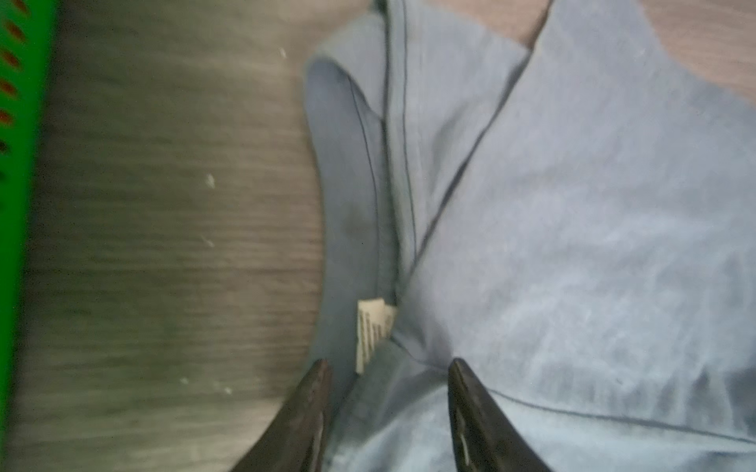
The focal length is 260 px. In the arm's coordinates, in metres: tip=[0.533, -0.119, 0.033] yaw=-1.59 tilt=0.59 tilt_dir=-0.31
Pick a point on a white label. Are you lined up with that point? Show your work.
White label: at (376, 315)
Where the gripper would land: (379, 370)
Error right in the picture ≈ 0.000 m
Error up in the picture ≈ 0.020 m
Picture right, in the arm's axes = (cos(yaw), sin(yaw)) = (cos(-1.59), sin(-1.59)) = (-0.019, -1.000)
Picture up, in the arm's axes = (-sin(yaw), cos(yaw)) = (1.000, -0.019)
Move = error right * picture right + error up * picture up = 0.000 * (-0.019, -1.000) + 0.020 * (1.000, -0.019) = (0.020, 0.000) m
Target = tip + move = (0.533, -0.119) + (0.020, 0.000) = (0.553, -0.119) m
Distance to move = sqrt(0.020^2 + 0.000^2) = 0.02000 m
Lined up (within 0.02 m)? 0.02000 >= 0.02, so no
